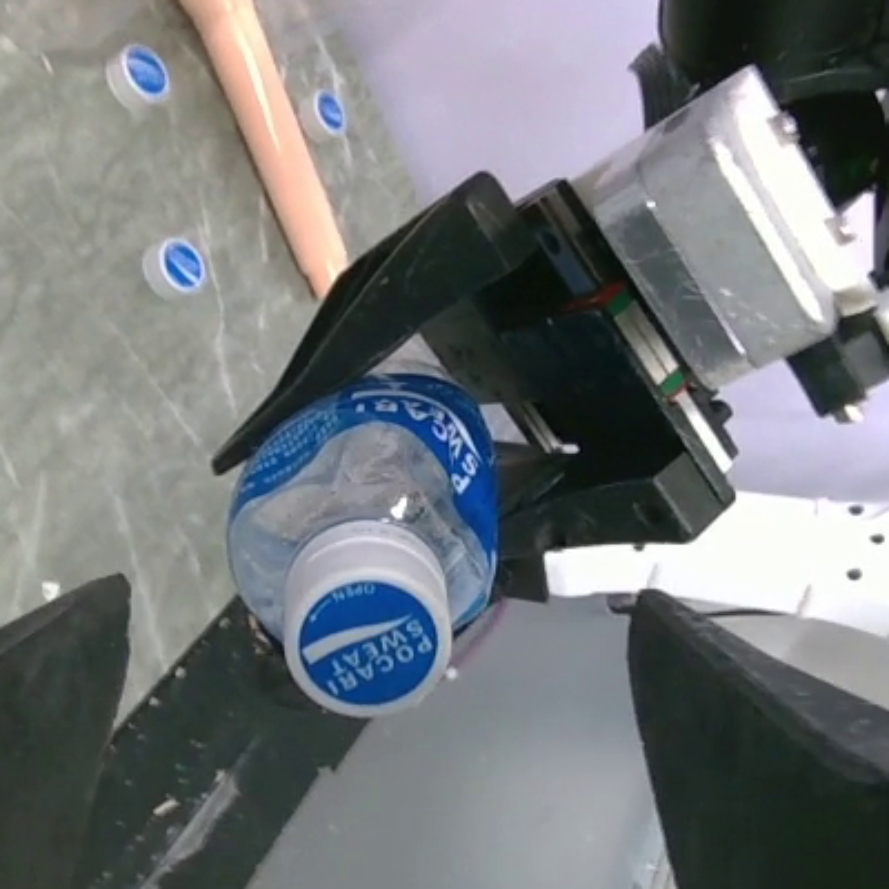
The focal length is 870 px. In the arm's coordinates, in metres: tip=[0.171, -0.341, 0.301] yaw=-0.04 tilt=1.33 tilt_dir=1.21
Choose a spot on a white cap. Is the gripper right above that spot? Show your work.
White cap: at (367, 607)
Going straight down, the gripper lands at: (378, 600)
Offset right in the image ≈ -0.002 m
Offset up in the image ≈ -0.001 m
Image right, in the arm's axes = (cos(yaw), sin(yaw)) = (cos(-0.04), sin(-0.04)) = (0.999, -0.040)
Image up, in the arm's axes = (-sin(yaw), cos(yaw)) = (0.040, 0.999)
Move = offset right × image right + offset up × image up = -0.002 × (0.999, -0.040) + (-0.001) × (0.040, 0.999) = (-0.002, -0.001) m
Target = tip + move = (0.171, -0.341) + (-0.002, -0.001) = (0.169, -0.342) m
Length of the move = √((-0.002)² + (-0.001)²) = 0.002 m
Lined up (within 0.02 m)? 0.002 < 0.02, so yes
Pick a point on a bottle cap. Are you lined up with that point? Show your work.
Bottle cap: at (136, 74)
Going straight down, the gripper lands at: (378, 600)
Offset right in the image ≈ 0.088 m (measured in the arm's xy plane; from this camera angle, the point appears left of the landing spot)
Offset up in the image ≈ 0.321 m
Image right, in the arm's axes = (cos(yaw), sin(yaw)) = (cos(-0.04), sin(-0.04)) = (0.999, -0.040)
Image up, in the arm's axes = (-sin(yaw), cos(yaw)) = (0.040, 0.999)
Move = offset right × image right + offset up × image up = 0.088 × (0.999, -0.040) + 0.321 × (0.040, 0.999) = (0.101, 0.317) m
Target = tip + move = (0.171, -0.341) + (0.101, 0.317) = (0.272, -0.024) m
Length of the move = √(0.101² + 0.317²) = 0.333 m
Lined up (within 0.02 m)? 0.333 ≥ 0.02, so no
